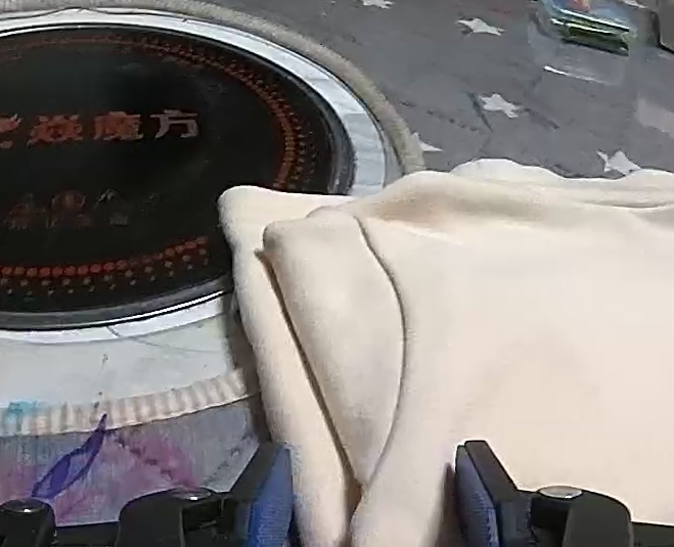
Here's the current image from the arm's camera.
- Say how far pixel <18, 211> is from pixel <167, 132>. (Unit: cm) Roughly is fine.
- My estimate is 8 cm.
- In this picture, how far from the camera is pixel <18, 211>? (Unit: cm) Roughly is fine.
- That's 25 cm.
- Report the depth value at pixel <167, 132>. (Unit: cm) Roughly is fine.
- 31 cm.
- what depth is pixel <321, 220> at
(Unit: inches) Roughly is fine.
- 9 in.
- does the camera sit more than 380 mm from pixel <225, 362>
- No.
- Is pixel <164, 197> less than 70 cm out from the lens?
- Yes.
